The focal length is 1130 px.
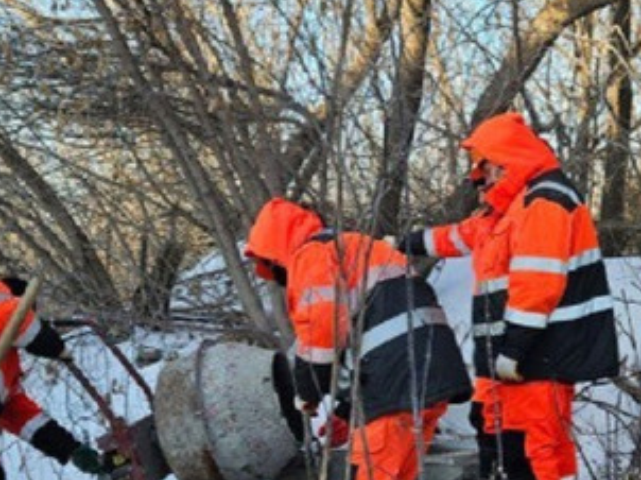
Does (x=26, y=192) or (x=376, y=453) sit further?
(x=26, y=192)

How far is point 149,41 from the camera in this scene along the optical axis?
23.3ft

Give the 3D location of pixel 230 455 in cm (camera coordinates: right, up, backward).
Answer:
(-43, -102, -531)

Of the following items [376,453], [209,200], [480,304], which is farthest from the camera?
[209,200]

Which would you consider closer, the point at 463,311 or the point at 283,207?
the point at 283,207

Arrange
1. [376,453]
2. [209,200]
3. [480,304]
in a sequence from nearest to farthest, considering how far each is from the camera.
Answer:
1. [376,453]
2. [480,304]
3. [209,200]

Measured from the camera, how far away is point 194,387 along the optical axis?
5358mm

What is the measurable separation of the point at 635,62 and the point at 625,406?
277cm

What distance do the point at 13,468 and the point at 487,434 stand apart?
3.48 meters

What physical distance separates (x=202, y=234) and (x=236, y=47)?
107 inches

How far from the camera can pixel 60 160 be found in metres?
7.53

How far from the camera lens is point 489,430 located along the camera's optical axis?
547 cm

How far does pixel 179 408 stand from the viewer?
5.42 m

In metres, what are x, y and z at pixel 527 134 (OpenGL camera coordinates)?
(0.97, 0.49, -5.32)

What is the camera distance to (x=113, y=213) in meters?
8.41

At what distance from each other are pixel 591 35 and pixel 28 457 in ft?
17.3

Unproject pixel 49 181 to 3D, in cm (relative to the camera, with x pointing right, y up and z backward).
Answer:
(-196, 42, -824)

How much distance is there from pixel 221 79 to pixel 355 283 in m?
3.97

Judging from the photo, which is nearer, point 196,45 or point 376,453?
point 376,453

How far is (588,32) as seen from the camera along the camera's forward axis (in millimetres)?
8879

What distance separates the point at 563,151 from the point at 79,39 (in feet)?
10.5

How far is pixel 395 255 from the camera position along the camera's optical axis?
465 cm

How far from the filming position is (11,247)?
27.5 ft
